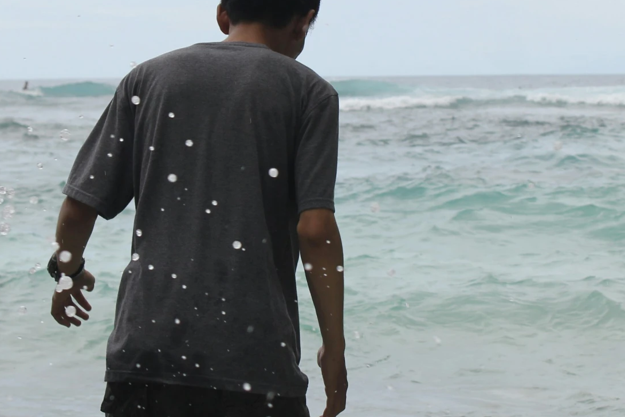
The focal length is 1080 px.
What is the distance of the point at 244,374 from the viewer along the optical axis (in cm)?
247

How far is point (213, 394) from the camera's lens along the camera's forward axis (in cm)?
250

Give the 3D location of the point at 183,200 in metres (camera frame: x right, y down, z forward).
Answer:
(-0.30, -0.02, 2.54)

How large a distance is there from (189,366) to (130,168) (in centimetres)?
51

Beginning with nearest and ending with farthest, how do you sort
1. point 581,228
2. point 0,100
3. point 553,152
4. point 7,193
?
1. point 581,228
2. point 7,193
3. point 553,152
4. point 0,100

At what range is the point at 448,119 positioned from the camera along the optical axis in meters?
33.9

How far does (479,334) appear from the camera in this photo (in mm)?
8222

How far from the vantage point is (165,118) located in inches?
100

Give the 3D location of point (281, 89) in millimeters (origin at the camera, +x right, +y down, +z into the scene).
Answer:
(-73, -282, 2538)

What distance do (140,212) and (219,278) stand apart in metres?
0.28

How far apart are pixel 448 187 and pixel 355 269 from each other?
616 cm

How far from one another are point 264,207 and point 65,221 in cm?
49

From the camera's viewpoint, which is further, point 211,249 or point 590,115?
point 590,115

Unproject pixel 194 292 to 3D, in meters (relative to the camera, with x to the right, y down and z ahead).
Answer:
(-0.27, 0.19, 2.49)

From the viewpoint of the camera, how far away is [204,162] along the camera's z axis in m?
2.53

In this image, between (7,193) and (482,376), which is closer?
(482,376)

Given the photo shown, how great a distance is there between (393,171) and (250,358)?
1737 centimetres

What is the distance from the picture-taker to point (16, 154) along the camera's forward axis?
23651mm

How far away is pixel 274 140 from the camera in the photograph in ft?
8.32

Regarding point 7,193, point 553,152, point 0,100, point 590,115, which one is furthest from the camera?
point 0,100

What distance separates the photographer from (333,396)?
103 inches

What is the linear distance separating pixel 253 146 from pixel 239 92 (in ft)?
0.43

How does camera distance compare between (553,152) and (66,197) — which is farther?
(553,152)
